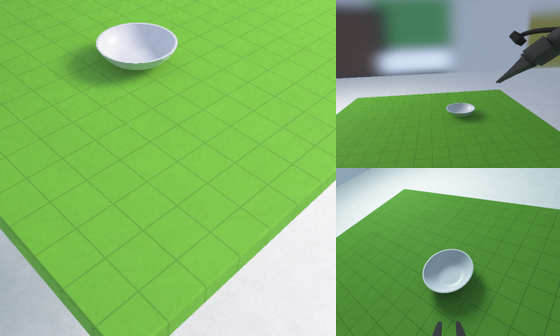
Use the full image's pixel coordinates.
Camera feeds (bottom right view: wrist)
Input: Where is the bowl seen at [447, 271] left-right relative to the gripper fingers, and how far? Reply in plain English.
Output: Roughly 0.2 centimeters left for the bowl seen at [447, 271].
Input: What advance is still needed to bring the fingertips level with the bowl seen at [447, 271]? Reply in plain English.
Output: About 21.2 centimeters along the axis.
